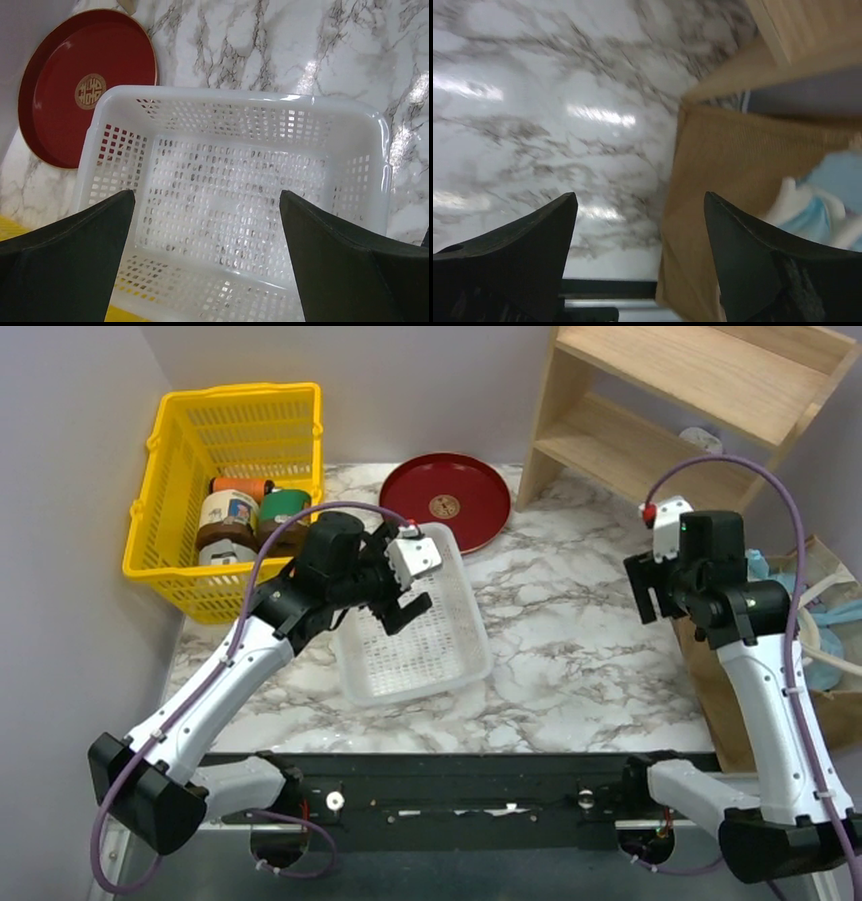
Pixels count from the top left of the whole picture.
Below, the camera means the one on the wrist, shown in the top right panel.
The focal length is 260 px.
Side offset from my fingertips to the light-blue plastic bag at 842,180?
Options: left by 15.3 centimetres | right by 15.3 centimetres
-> right by 15.3 centimetres
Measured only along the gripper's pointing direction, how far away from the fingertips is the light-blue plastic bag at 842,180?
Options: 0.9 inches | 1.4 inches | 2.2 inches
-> 1.4 inches
